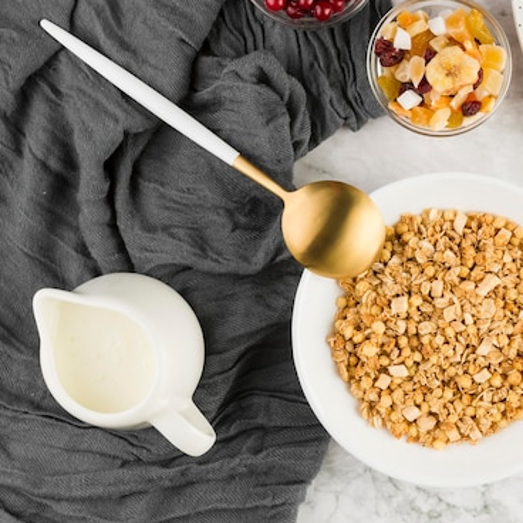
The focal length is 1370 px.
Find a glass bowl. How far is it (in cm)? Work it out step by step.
Pixel: (438, 68)
Opposite edges: (390, 10), (489, 117)
Size in the image = sqrt((489 - 390)^2 + (117 - 10)^2) = 146 px
Actual size: about 8.0 cm
Depth = focal length * actual size / size in the image = 1370 * 8.0 / 146 = 75.1 cm
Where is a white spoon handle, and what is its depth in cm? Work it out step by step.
Pixel: (144, 94)
Opposite edges: (40, 22), (235, 158)
Size in the image = sqrt((235 - 40)^2 + (158 - 22)^2) = 238 px
Actual size: about 12.8 cm
Depth = focal length * actual size / size in the image = 1370 * 12.8 / 238 = 73.7 cm
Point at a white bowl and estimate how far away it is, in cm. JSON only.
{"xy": [518, 432], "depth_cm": 76.2}
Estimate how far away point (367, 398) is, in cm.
76.0
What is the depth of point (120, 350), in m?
0.717
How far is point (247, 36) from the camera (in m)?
0.775
